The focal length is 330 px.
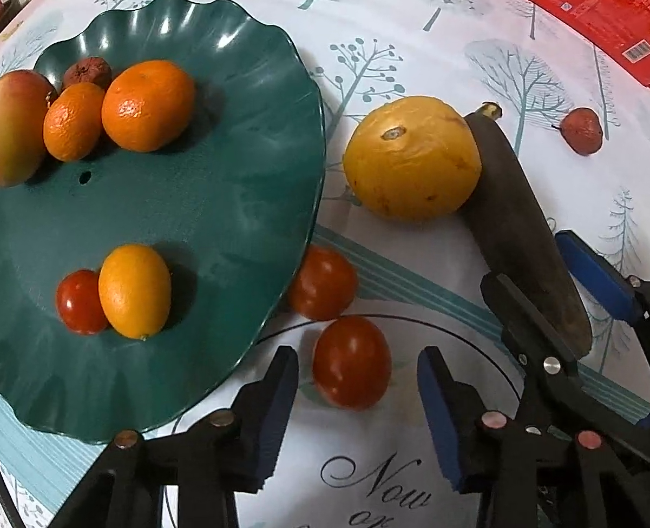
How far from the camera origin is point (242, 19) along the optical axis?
14.0cm

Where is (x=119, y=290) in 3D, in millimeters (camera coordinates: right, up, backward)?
(-75, -9, -105)

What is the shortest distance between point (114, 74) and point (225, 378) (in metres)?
0.18

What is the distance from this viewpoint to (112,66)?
14.6 centimetres

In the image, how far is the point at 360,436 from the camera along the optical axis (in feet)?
0.44

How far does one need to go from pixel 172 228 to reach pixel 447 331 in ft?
0.44

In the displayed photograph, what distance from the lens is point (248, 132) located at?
0.14m

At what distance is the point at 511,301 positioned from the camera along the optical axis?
115 millimetres

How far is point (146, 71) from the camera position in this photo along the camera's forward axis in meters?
0.11

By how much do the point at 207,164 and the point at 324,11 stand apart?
0.14 m

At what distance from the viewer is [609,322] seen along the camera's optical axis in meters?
0.15

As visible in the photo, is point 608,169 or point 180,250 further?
point 608,169

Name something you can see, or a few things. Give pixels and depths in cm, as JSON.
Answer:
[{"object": "green plate", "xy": [193, 209], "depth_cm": 14.0}, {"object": "red tomato", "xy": [353, 363], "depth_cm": 11.4}]

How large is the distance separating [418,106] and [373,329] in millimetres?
86

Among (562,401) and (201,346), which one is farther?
(201,346)

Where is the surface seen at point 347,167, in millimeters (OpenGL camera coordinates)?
(9, 38, -127)

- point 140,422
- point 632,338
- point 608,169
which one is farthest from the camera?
point 608,169

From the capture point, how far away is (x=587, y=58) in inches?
8.03
